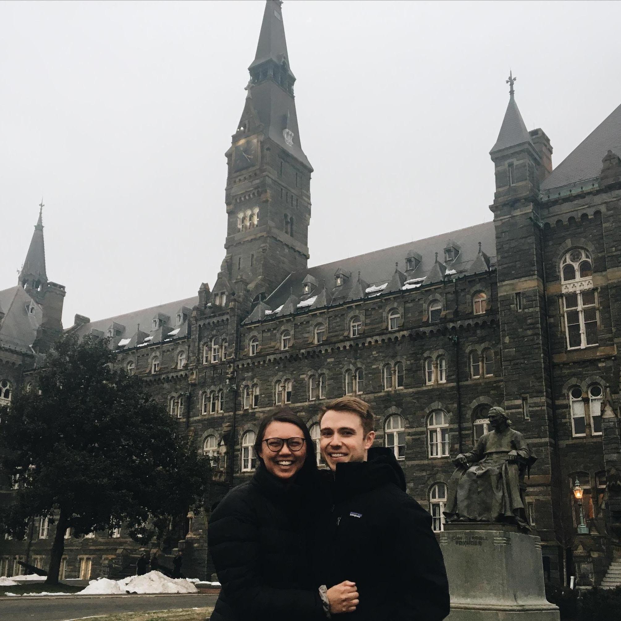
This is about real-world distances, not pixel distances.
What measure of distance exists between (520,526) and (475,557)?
4.12ft

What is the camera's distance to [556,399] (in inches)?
1382

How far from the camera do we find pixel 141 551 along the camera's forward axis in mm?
47969

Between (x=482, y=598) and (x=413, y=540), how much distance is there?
10.5m

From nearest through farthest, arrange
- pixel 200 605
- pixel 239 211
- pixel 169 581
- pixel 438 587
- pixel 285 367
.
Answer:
pixel 438 587, pixel 200 605, pixel 169 581, pixel 285 367, pixel 239 211

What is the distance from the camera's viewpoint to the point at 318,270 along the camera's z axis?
55.3m

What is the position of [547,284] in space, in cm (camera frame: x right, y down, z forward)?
(1179, -131, 3684)

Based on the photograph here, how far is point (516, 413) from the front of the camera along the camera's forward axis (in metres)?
34.7

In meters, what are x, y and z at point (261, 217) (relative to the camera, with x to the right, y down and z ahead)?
(-3.77, -7.20, 57.44)

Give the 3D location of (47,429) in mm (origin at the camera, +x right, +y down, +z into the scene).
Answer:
(-12734, 5787, 35906)

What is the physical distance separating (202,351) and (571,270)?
2639cm

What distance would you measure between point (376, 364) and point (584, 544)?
15.3m

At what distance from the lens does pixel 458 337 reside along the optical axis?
40125 mm

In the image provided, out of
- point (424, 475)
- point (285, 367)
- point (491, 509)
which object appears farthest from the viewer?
point (285, 367)

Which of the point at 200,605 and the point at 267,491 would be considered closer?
the point at 267,491

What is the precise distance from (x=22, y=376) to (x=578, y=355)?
45.5 metres

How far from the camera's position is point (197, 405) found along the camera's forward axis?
5122cm

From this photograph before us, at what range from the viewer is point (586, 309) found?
3562 centimetres

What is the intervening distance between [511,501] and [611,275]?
2329 cm

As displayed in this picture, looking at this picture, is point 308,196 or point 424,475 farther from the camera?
point 308,196

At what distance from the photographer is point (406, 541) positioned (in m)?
4.16

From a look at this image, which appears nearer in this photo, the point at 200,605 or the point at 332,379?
the point at 200,605

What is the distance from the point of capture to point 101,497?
3412 centimetres
